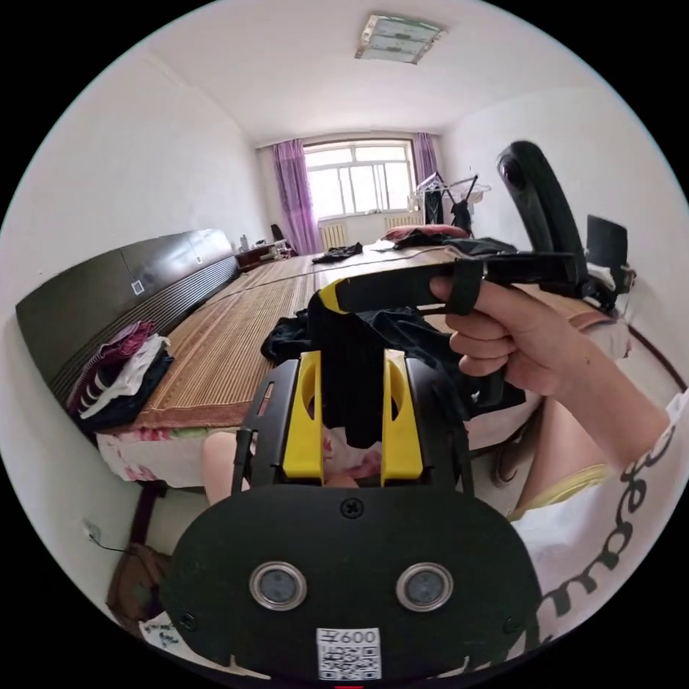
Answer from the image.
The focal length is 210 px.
What is the true 3D distance from the spot at pixel (367, 228) to the spot at pixel (369, 202)? Round it. Spell it out.
Seventy-three centimetres.

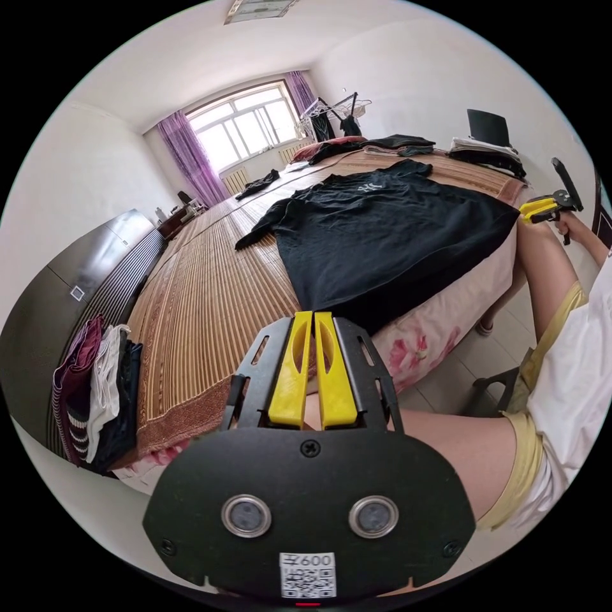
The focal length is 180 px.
What is the true 3D distance from the spot at pixel (448, 308) to the spot at pixel (451, 236)? Round it. Spell it out.
Twenty centimetres.

